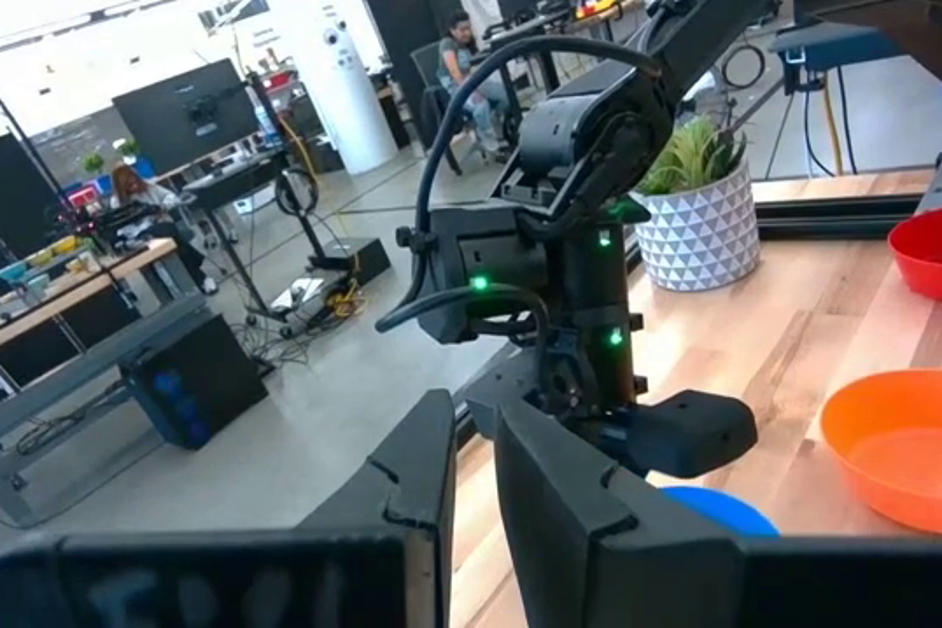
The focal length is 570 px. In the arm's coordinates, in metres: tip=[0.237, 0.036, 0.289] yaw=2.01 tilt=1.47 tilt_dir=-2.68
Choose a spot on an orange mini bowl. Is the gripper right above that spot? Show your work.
Orange mini bowl: at (900, 418)
Spot straight below the gripper: below the image
Error right in the image ≈ 0.270 m
Error up in the image ≈ 0.243 m
Image right, in the arm's axes = (cos(yaw), sin(yaw)) = (cos(2.01), sin(2.01)) = (-0.425, 0.905)
Image up, in the arm's axes = (-sin(yaw), cos(yaw)) = (-0.905, -0.425)
Move = error right × image right + error up × image up = 0.270 × (-0.425, 0.905) + 0.243 × (-0.905, -0.425) = (-0.335, 0.141) m
Target = tip + move = (0.237, 0.036) + (-0.335, 0.141) = (-0.098, 0.177) m
Length of the move = √((-0.335)² + 0.141²) = 0.363 m
Lined up (within 0.02 m)? 0.363 ≥ 0.02, so no
